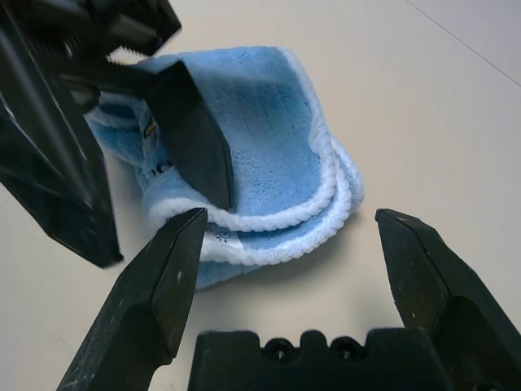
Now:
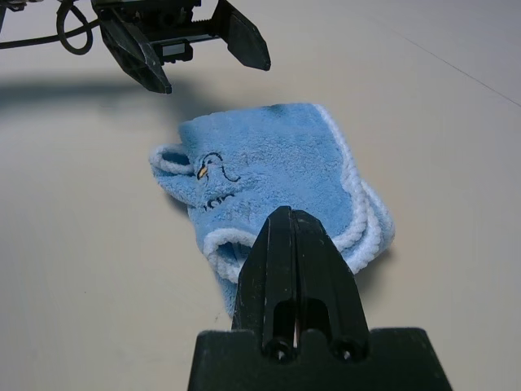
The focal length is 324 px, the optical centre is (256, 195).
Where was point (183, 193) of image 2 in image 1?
[128, 153]
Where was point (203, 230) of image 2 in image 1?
[150, 201]
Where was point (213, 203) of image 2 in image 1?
[163, 167]
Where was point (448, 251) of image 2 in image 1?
[415, 212]
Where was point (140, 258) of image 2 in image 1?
hidden
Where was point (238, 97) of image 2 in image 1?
[192, 37]
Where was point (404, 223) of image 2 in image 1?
[373, 184]
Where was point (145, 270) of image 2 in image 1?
hidden
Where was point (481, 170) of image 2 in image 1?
[449, 126]
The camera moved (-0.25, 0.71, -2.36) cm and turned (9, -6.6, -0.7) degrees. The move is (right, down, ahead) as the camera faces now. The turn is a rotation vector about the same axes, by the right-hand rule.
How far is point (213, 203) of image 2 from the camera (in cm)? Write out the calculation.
Same point in image 1: (163, 167)
Lens distortion: small
Corrected for the turn = (163, 167) rotated by (-9, 6.6, 0.7) degrees = (202, 217)
Disparity in y = 217 - 203 = 14 px
Pixels from centre = 217 - 195 = 22 px
Depth = (focal length * move down - pixels from centre * move ahead) / disparity = (324 * 0.71 - 22 * (-2.36)) / 14 = (230.04 - (-51.92)) / 14 = 281.96 / 14 = 20.1 cm
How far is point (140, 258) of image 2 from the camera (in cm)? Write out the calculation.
Same point in image 1: hidden, so can't triangulate
Depth by eye ~ 19.6 cm
